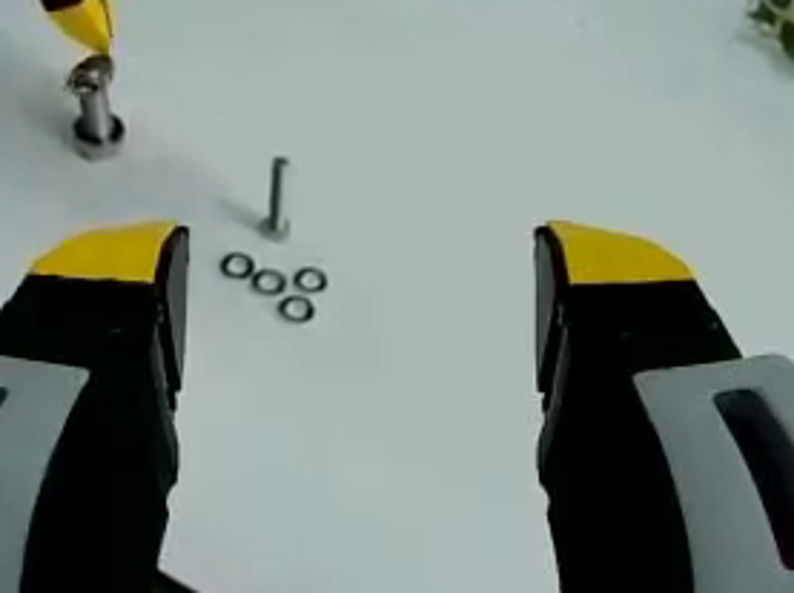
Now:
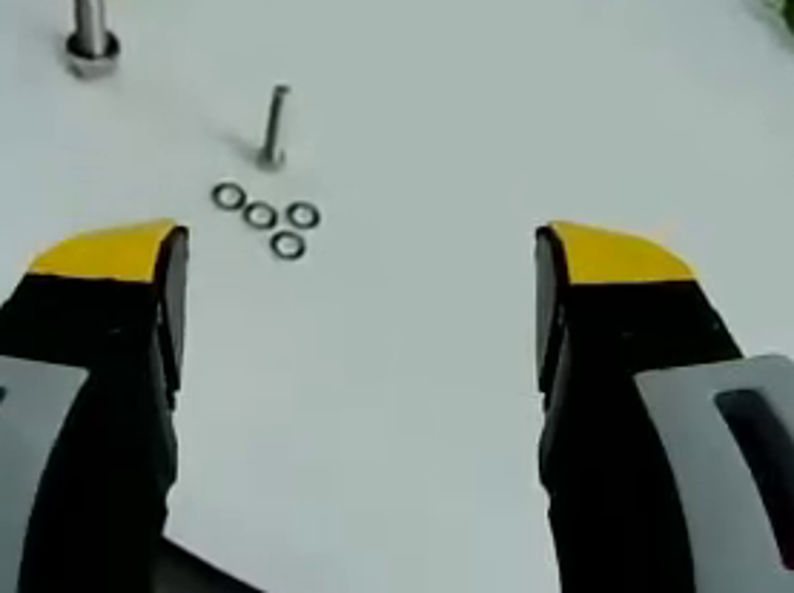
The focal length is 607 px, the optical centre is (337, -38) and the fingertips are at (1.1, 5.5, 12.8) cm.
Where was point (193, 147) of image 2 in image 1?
[200, 219]
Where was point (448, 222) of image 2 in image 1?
[451, 275]
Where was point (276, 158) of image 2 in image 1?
[281, 227]
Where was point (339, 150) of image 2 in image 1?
[341, 214]
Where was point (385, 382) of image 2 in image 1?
[393, 430]
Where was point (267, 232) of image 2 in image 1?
[275, 297]
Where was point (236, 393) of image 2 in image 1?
[241, 448]
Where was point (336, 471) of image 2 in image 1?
[346, 515]
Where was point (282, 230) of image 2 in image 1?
[290, 295]
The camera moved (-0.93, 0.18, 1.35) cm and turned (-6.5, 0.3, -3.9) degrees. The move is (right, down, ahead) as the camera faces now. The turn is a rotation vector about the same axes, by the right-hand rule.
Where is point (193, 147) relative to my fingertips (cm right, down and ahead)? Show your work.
Match in image 1: (200, 219)
Lens distortion: too large to triangulate
Estimated depth ≈ 33.8 cm
Right of the camera ≈ -8.5 cm
Down from the camera ≈ 10.9 cm
Offset = (right, down, depth) - fingertips = (-8.5, 10.9, 33.8) - (1.1, 5.5, 12.8) = (-9.6, 5.4, 21.0) cm
Between the fingers? no
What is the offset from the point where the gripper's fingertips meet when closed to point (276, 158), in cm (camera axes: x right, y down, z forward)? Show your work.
Match in image 1: (281, 227)
Lens distortion: too large to triangulate
Estimated depth ≈ 33.4 cm
Right of the camera ≈ -3.5 cm
Down from the camera ≈ 11.3 cm
Offset = (right, down, depth) - fingertips = (-3.5, 11.3, 33.4) - (1.1, 5.5, 12.8) = (-4.6, 5.8, 20.6) cm
Between the fingers? no
